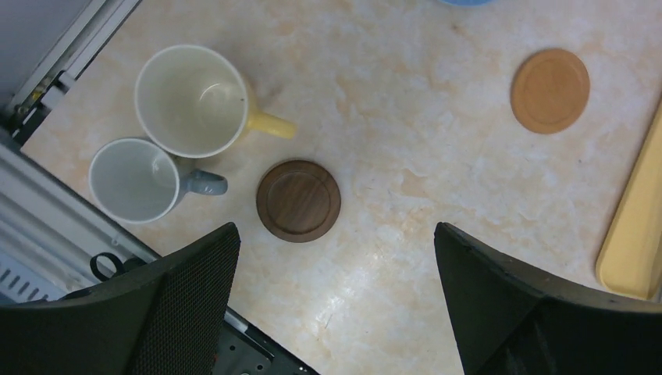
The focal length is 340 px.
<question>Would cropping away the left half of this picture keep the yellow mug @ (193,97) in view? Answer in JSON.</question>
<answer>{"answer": "no"}</answer>
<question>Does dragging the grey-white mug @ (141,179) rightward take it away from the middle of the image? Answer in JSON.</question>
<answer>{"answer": "no"}</answer>
